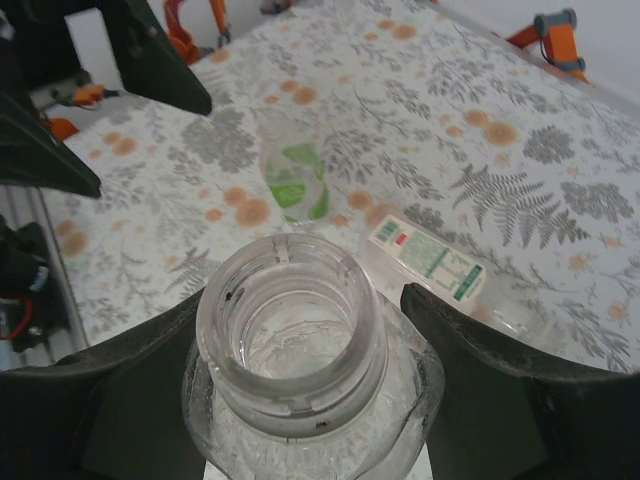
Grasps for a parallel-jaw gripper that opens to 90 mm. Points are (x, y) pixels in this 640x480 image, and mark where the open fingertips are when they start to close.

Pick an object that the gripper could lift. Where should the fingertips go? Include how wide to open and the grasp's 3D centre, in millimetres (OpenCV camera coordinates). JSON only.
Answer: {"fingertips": [[254, 167], [326, 167]], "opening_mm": 82, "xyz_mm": [-35, -77, 426]}

